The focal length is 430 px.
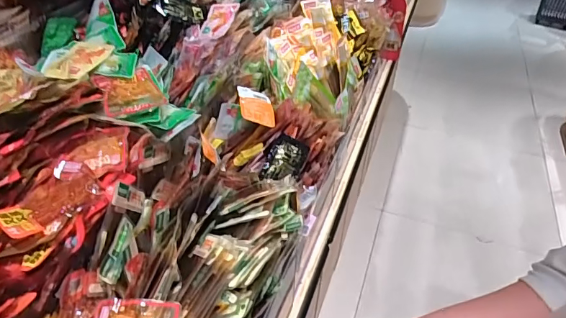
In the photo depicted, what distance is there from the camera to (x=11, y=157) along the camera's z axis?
1.917ft

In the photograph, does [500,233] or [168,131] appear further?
[500,233]

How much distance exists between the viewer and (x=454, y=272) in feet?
6.66

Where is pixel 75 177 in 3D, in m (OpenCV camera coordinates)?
(-0.288, 0.025, 0.602)

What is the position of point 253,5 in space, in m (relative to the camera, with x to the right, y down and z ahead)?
(-0.073, -0.386, 1.089)

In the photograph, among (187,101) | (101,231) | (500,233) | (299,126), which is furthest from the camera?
(500,233)

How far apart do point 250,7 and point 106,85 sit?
0.50 metres

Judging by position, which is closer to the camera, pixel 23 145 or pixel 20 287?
pixel 20 287

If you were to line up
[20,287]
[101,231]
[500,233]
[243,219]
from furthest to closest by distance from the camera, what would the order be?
[500,233] → [243,219] → [101,231] → [20,287]

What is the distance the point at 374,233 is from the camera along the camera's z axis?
2068 mm

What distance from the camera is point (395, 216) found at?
2181 mm

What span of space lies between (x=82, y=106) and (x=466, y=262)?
6.221 ft

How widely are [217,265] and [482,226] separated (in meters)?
2.02

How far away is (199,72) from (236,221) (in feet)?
1.03

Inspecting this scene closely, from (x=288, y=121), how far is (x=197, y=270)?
0.42 meters

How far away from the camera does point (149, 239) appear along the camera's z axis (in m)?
0.62

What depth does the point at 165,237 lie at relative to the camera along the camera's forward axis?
638mm

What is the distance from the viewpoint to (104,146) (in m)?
0.63

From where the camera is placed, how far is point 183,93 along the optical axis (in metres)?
0.81

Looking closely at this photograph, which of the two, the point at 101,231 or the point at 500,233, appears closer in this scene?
the point at 101,231

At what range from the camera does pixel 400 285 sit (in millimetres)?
1938

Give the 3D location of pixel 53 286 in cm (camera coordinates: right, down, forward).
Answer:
(-28.1, 15.7, 53.2)

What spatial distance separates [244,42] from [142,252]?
0.52m
